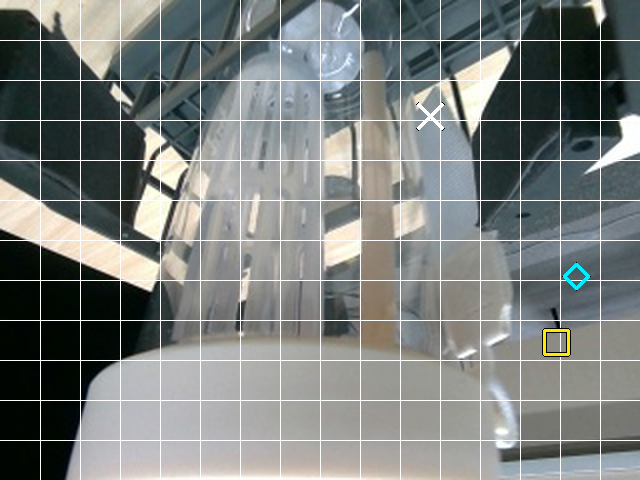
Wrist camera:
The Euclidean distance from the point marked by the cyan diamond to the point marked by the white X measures 1770 mm.
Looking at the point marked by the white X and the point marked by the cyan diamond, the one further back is the point marked by the cyan diamond.
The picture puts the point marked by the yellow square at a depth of 1324 mm.
